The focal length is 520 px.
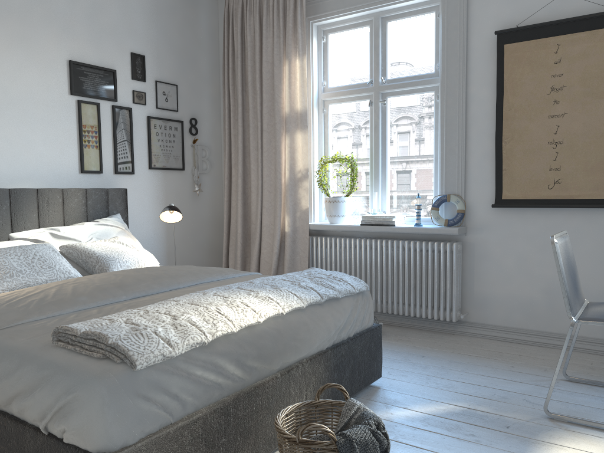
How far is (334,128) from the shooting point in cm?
428

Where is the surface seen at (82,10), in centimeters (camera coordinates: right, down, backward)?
(-152, -156, -363)

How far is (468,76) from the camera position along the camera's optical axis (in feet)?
11.6

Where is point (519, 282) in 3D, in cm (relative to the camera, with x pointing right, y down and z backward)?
(143, 30, -344)

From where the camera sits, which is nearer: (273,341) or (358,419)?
(358,419)

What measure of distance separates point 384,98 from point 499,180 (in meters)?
1.10

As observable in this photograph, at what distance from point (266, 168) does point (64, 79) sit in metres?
1.57

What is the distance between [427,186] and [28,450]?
3065 millimetres

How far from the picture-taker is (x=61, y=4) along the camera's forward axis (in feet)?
11.5

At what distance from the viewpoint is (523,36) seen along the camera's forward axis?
3.27 metres

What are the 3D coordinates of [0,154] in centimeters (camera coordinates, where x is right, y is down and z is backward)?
(-185, -50, -321)

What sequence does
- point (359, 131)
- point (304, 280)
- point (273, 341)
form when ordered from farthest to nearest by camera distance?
1. point (359, 131)
2. point (304, 280)
3. point (273, 341)

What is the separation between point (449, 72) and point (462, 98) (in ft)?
0.67

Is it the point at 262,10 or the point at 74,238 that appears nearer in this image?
the point at 74,238

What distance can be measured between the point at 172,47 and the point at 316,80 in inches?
48.0

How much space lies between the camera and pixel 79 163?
12.0ft

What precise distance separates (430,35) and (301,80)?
3.27 ft

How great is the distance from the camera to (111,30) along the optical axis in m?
3.82

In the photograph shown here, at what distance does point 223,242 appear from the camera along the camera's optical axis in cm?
445

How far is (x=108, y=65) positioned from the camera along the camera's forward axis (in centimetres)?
382

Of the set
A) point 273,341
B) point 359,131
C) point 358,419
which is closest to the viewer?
point 358,419

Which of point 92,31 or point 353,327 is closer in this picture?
point 353,327

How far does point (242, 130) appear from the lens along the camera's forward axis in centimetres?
432
